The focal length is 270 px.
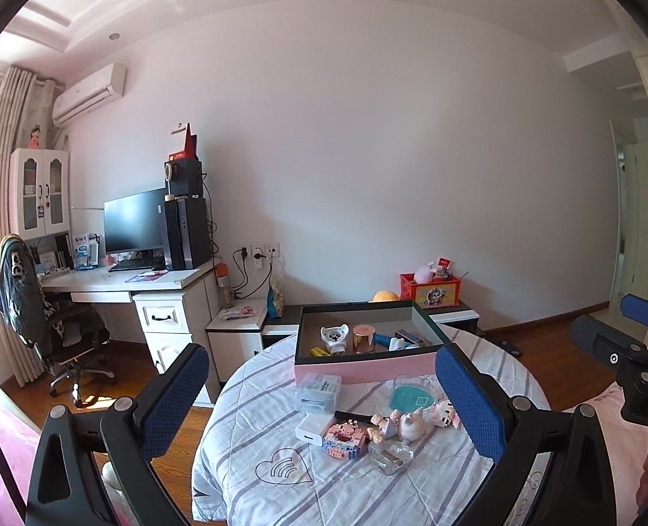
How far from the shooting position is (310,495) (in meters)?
0.218

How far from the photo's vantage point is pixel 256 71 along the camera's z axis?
138.9 cm

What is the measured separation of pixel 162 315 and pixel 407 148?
1629 millimetres

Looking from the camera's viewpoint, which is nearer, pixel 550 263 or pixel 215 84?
pixel 215 84

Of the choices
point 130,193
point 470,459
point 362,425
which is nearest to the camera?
point 470,459

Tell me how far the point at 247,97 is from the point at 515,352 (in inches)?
96.56

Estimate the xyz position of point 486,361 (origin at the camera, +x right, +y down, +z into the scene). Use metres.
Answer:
(0.314, 0.189, 0.435)

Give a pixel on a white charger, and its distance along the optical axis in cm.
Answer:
(311, 427), 31.1 cm

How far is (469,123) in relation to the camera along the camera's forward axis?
1.481 meters

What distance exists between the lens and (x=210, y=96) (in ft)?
4.624

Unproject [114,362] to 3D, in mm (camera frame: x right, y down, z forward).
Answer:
(-1599, 753, 1530)

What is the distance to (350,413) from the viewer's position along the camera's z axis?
339mm

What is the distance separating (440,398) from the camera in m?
0.366

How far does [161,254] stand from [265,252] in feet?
2.193

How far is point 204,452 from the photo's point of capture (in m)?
0.292

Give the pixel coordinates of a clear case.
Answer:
[319, 390]

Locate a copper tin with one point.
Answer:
(364, 337)

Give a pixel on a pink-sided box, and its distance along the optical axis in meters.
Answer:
[361, 368], 0.429 meters

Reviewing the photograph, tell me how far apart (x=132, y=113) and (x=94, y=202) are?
28.79 inches

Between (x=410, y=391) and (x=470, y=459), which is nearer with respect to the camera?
(x=470, y=459)

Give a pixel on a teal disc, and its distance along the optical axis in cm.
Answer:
(409, 395), 34.6 cm

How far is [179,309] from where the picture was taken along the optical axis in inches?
42.93

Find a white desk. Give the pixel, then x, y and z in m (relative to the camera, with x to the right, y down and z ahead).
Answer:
(157, 284), at (-0.752, 0.097, 1.070)
